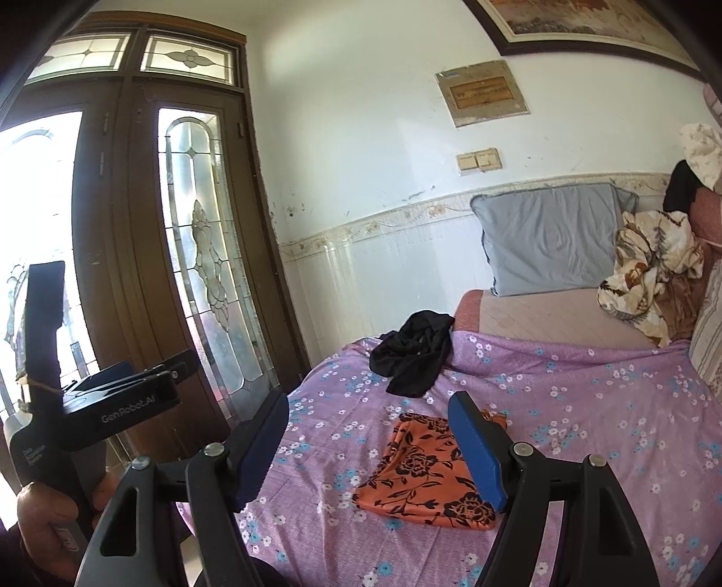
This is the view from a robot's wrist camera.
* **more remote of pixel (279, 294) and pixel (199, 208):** Pixel (279, 294)
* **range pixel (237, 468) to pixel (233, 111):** 171 cm
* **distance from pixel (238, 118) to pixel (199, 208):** 65 cm
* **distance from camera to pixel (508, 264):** 84 cm
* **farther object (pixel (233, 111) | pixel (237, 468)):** Pixel (233, 111)
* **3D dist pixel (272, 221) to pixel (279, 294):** 39 cm
